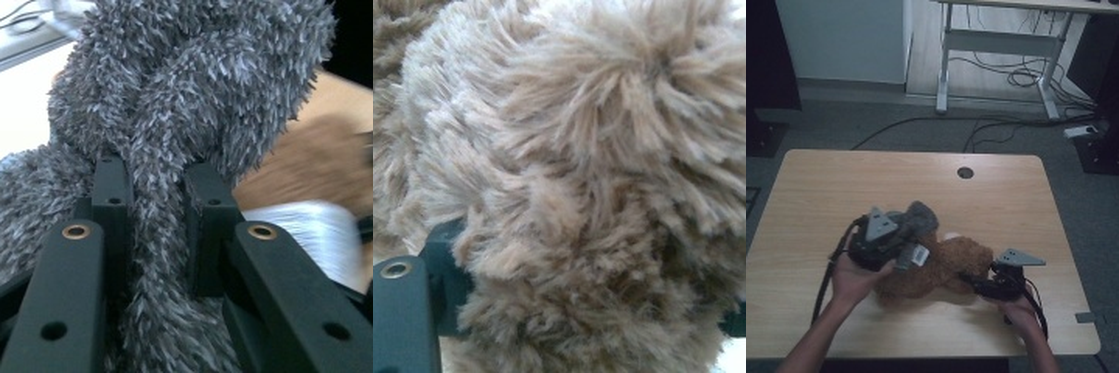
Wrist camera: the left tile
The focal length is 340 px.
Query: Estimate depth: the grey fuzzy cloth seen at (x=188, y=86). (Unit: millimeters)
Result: 105 millimeters
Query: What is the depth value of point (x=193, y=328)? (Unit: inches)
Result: 3 inches
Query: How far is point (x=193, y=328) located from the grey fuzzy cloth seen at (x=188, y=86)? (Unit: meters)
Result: 0.07 meters
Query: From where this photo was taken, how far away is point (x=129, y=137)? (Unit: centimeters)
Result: 11 centimeters
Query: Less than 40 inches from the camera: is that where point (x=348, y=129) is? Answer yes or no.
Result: yes
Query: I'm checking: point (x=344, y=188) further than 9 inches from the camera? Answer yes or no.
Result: yes
